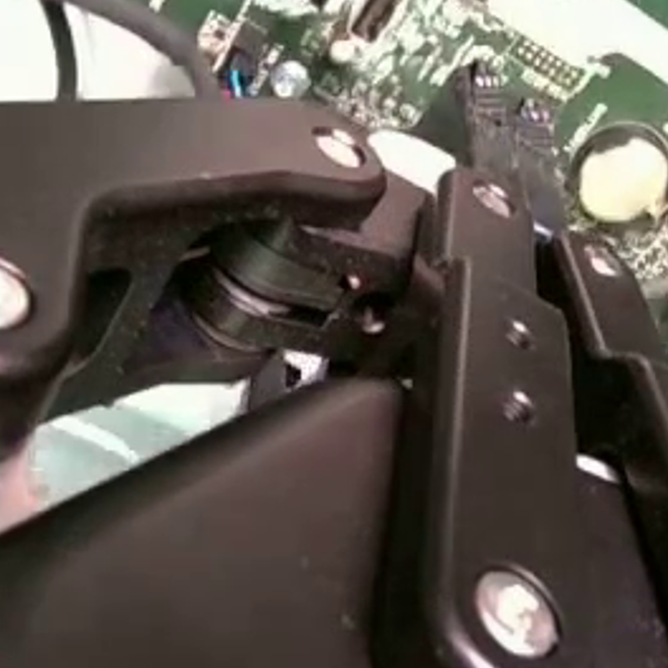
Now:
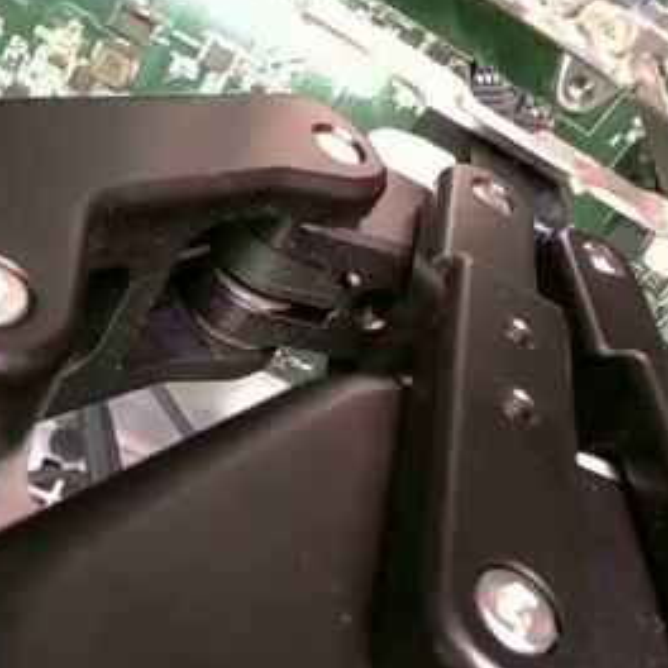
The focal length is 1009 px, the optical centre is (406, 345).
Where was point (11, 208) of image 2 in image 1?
on the gripper
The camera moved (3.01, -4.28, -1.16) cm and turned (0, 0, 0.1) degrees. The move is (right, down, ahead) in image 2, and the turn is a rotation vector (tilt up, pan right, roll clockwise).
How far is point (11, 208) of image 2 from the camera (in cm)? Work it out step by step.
Same point in image 1: it moves with the camera, so can't triangulate
Depth by eye ≈ 8.2 cm
